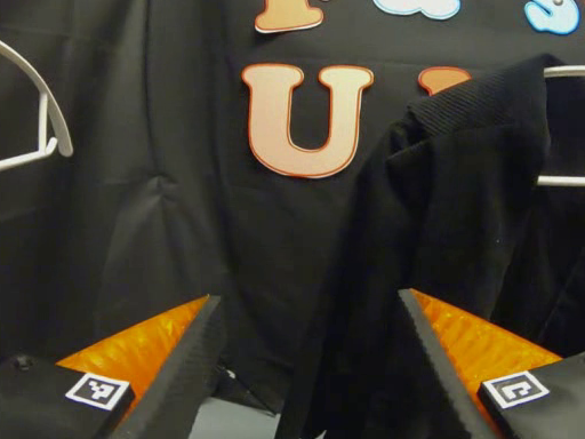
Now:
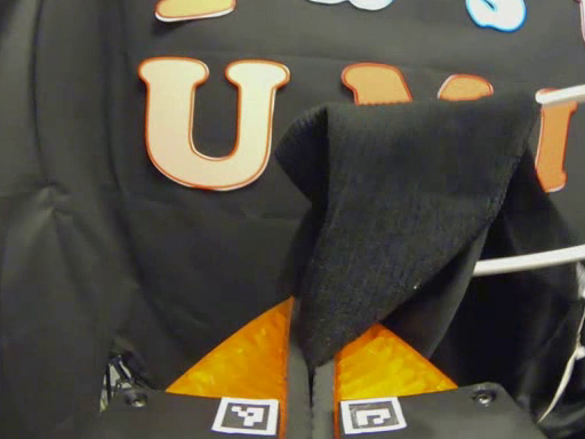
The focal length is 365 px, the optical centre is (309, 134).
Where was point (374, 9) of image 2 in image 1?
[443, 19]
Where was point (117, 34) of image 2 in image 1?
[218, 44]
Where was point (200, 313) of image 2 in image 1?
[286, 292]
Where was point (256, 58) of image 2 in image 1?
[344, 64]
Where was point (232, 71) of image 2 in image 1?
[324, 75]
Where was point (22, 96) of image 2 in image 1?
[134, 97]
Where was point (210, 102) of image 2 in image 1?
[305, 102]
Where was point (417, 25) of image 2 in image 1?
[482, 32]
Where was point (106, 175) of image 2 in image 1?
[210, 167]
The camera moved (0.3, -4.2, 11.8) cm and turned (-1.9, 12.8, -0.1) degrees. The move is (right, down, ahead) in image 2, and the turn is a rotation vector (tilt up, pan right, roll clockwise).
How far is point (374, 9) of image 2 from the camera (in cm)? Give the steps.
In image 1: (443, 19)
Lens distortion: too large to triangulate
Estimated depth ≈ 77.8 cm
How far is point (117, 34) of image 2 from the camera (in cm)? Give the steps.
In image 1: (218, 44)
Lens distortion: too large to triangulate
Estimated depth ≈ 74.8 cm
